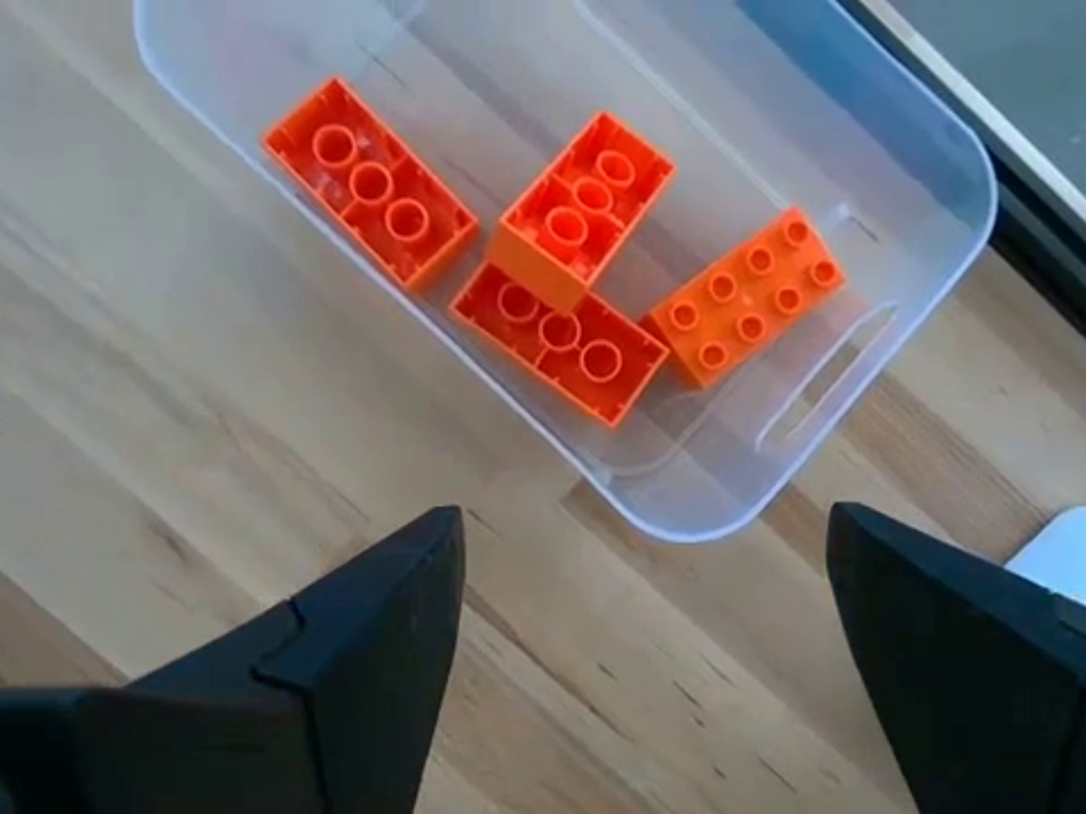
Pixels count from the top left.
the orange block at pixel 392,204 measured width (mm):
32
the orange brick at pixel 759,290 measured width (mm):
33
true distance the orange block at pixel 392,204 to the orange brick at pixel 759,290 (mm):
125
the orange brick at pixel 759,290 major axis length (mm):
66
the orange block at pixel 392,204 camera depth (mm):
232
